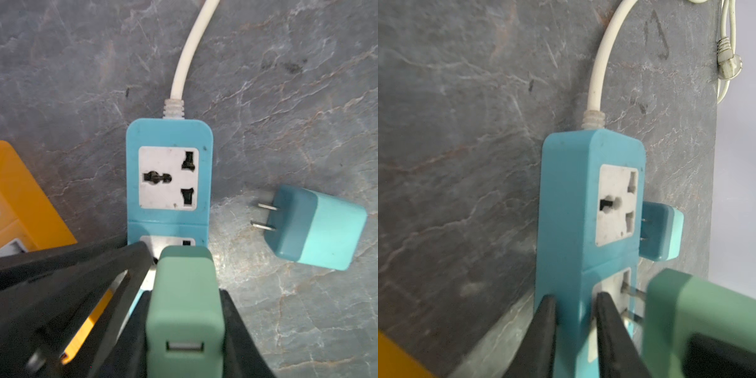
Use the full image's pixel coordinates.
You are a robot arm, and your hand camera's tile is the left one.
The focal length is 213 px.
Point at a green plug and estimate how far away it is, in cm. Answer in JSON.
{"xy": [183, 294], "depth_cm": 7.6}
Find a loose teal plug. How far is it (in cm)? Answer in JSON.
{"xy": [312, 226], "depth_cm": 12.5}
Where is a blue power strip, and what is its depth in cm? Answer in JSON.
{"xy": [168, 177], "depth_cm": 12.1}
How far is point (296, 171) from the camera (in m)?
0.147
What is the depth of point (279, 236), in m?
0.132
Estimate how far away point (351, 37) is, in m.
0.132
